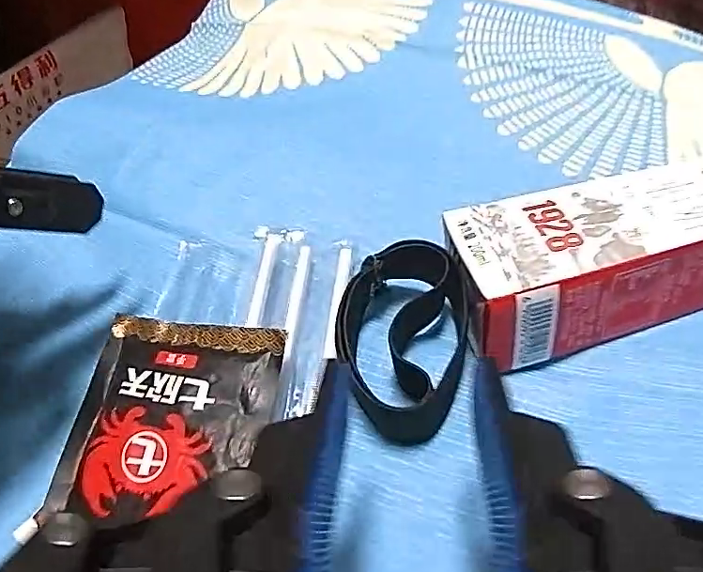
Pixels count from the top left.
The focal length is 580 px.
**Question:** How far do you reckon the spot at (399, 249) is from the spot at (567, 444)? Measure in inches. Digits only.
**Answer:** 4.7

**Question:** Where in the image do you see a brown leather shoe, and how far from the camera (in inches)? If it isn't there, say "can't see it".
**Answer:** can't see it

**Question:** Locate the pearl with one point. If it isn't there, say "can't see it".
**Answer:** can't see it

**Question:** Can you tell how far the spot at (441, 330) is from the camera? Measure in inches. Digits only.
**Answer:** 8.2

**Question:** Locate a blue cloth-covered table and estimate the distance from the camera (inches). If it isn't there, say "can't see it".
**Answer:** (183, 147), 11.8 in

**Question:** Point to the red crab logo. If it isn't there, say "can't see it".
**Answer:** (174, 428)

